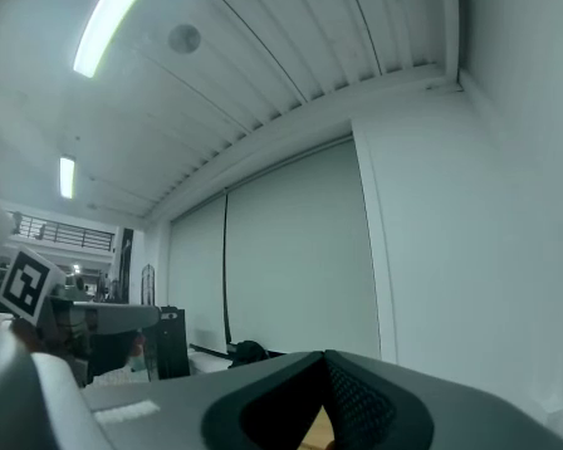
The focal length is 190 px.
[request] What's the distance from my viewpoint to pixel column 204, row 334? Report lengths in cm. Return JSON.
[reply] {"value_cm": 219.9}
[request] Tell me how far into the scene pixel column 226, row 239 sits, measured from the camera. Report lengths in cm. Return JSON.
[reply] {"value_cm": 232.4}
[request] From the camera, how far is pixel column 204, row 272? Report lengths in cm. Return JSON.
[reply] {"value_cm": 248.7}
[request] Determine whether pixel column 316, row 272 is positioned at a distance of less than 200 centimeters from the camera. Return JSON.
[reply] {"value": true}
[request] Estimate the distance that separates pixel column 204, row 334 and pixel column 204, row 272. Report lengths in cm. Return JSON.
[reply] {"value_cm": 82.1}
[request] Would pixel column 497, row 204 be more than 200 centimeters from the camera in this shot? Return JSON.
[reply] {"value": false}
